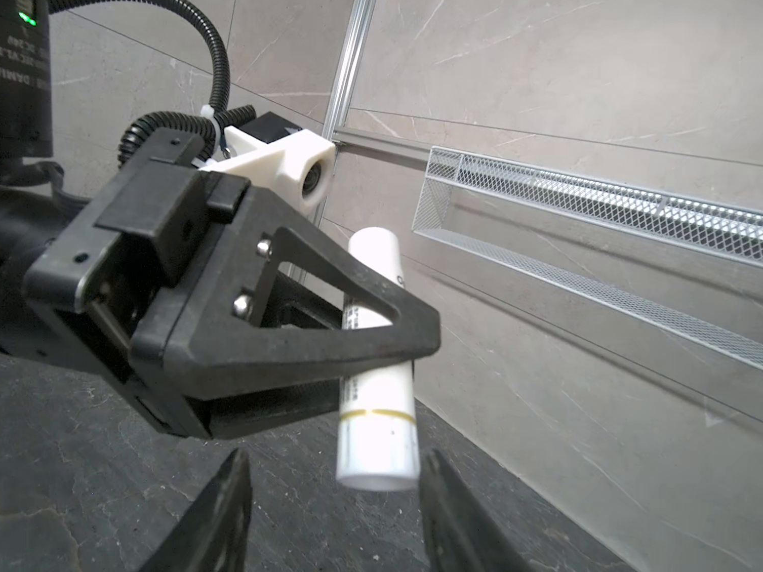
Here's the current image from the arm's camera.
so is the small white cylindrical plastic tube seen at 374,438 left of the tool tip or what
Nope

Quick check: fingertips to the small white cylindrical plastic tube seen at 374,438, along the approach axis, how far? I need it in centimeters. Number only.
0.6

